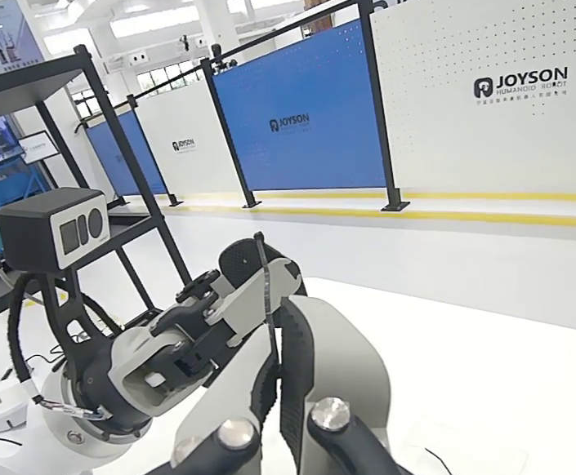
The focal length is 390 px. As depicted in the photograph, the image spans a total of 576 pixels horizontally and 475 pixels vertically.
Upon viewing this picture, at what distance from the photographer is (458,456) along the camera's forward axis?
34.0cm

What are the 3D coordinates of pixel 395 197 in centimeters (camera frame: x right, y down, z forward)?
(71.5, -23.1, 274.3)

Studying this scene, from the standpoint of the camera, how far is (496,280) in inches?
65.15

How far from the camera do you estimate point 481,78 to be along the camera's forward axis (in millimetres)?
2146

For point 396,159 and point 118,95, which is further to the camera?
point 118,95

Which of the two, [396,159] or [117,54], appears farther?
[117,54]

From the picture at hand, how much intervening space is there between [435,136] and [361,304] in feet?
6.82

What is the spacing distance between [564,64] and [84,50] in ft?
6.55

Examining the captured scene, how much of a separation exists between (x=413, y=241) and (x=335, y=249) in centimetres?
47.2

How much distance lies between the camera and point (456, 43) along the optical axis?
7.123 feet

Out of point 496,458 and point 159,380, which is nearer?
point 159,380

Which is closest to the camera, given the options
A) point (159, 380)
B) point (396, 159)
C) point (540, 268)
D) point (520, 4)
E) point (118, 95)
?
point (159, 380)

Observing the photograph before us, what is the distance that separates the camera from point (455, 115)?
2.31 meters

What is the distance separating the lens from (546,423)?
347 mm

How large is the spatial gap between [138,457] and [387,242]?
6.574ft

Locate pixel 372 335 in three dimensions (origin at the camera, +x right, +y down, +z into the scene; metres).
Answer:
(0.116, 0.144, 0.542)

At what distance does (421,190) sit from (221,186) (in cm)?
214.7

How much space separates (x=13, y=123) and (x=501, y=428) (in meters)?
3.92

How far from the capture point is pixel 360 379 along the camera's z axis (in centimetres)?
8.8

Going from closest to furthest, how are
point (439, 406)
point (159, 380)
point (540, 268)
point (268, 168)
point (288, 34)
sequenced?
point (159, 380) < point (439, 406) < point (540, 268) < point (288, 34) < point (268, 168)

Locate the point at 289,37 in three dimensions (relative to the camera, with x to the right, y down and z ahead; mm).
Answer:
(3, -1379, 3028)

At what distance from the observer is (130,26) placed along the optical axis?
5.16 metres

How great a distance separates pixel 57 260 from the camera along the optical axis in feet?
0.69
